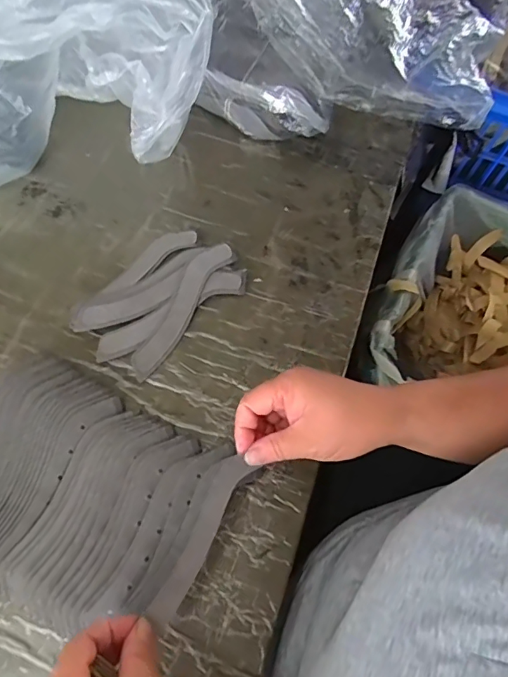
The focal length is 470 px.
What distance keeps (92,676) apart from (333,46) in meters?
0.565

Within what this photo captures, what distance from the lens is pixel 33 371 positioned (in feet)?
1.348

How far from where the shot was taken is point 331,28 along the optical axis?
1.593 ft

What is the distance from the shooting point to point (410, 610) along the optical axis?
0.813 feet

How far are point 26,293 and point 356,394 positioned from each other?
33.4cm

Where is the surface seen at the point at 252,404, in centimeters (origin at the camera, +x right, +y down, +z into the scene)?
(-0.2, 4.9, 35.5)

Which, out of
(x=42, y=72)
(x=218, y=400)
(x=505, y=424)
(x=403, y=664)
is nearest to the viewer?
(x=403, y=664)

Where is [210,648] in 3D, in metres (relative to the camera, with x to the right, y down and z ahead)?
(-0.032, 0.226, 0.345)

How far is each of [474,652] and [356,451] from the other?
0.463 ft

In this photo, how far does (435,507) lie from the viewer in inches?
11.13

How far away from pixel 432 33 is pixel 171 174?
1.045 ft

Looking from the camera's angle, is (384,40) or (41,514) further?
(384,40)

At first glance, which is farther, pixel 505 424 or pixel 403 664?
pixel 505 424

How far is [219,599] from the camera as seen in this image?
0.359 metres

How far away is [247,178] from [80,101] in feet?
0.723

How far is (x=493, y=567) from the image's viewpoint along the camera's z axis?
23.5cm

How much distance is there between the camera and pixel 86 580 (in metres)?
0.348

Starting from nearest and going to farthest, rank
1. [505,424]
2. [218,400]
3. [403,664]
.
[403,664] < [505,424] < [218,400]

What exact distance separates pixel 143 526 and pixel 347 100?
45.3 centimetres

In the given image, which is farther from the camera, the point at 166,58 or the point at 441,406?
the point at 166,58

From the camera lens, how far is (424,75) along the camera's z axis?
0.468 m

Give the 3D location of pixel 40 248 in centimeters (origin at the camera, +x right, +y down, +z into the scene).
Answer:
(-22.3, -9.3, 48.4)

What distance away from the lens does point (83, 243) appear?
489 mm
